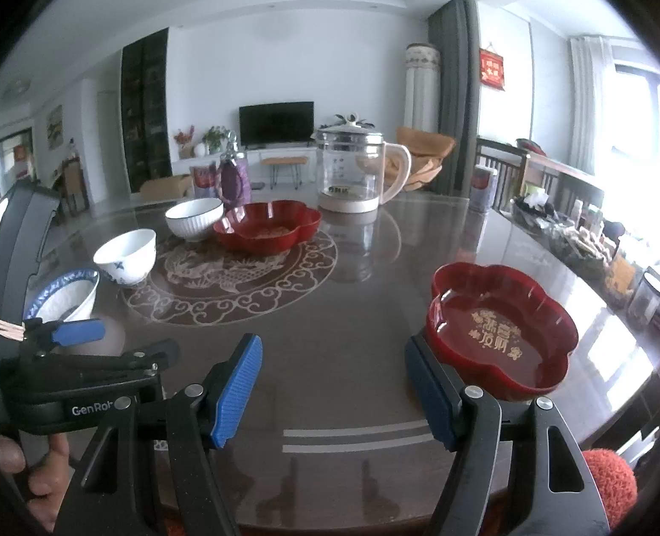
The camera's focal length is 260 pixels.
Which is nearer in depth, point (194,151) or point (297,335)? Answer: Point (297,335).
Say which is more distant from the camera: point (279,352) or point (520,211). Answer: Point (520,211).
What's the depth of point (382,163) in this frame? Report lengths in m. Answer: 0.540 m.
